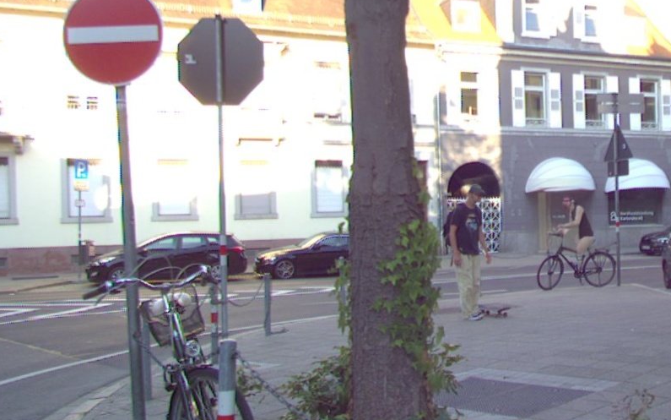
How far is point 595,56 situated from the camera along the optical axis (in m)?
34.7

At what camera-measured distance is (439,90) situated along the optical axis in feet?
109

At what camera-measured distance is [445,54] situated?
3327 centimetres

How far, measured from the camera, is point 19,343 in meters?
12.8

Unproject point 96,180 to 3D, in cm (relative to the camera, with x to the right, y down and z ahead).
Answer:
(-761, -95, 3007)

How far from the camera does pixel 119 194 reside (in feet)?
98.7

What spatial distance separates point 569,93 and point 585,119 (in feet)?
4.41

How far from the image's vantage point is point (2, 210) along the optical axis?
2937 cm

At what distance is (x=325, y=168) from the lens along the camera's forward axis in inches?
1261

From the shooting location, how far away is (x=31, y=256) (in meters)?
29.3

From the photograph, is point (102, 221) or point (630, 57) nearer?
point (102, 221)

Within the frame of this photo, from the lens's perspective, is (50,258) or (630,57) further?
(630,57)

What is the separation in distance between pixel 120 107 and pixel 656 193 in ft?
77.1

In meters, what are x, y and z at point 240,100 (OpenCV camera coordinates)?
(-0.92, -1.09, 9.04)

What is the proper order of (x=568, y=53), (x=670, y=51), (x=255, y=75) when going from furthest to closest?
(x=670, y=51) > (x=568, y=53) > (x=255, y=75)

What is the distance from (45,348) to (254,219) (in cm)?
1911

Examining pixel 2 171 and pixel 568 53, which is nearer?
pixel 2 171

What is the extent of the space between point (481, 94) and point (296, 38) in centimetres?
767

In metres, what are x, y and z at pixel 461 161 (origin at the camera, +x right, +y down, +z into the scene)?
(5.07, -1.88, 33.39)

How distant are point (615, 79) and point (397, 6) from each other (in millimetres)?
33870

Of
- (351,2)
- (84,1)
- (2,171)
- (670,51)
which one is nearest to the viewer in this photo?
(351,2)

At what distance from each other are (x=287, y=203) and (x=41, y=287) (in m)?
8.62

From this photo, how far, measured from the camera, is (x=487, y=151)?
111 ft
